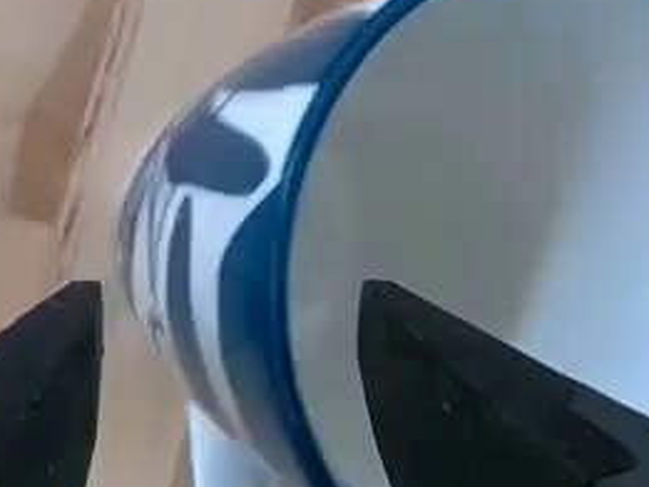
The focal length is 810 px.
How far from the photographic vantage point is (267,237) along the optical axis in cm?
9.0

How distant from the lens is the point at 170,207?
118 mm

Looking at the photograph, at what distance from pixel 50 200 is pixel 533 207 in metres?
0.102

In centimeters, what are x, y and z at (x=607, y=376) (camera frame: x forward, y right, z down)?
(13.5, 4.2, 2.0)

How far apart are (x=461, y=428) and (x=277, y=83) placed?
4.5 cm

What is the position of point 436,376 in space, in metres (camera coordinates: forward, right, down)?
(0.088, 0.011, 0.013)

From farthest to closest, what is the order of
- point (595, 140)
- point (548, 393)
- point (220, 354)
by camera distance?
1. point (595, 140)
2. point (220, 354)
3. point (548, 393)

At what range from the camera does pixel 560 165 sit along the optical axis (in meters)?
0.129

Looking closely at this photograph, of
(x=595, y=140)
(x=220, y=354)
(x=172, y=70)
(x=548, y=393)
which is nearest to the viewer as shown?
(x=548, y=393)

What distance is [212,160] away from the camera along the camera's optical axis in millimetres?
108

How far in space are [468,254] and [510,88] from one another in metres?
0.029

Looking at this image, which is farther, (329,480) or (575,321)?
(575,321)

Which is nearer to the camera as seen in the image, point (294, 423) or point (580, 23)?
point (294, 423)

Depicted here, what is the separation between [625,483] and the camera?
65 millimetres

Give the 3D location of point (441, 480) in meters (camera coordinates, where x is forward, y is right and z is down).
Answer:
(0.088, 0.011, 0.024)

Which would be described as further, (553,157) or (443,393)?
(553,157)

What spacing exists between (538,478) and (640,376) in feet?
0.223

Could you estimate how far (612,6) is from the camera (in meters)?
0.111

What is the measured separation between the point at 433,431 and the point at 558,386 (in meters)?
0.015

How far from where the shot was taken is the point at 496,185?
0.131 meters

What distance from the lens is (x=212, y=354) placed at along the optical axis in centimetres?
10.4

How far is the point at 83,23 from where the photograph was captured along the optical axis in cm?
17.6

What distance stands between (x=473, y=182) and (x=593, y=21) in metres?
0.030
